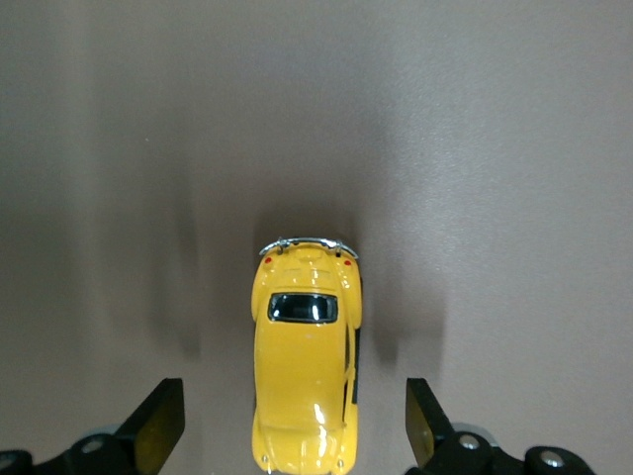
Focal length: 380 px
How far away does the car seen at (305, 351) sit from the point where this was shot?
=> 142 mm
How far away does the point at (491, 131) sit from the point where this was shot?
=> 157 mm
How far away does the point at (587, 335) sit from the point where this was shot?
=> 170 mm
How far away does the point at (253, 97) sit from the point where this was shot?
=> 160 mm
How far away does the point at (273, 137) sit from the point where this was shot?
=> 162 mm
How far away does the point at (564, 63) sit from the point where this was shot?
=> 151 mm
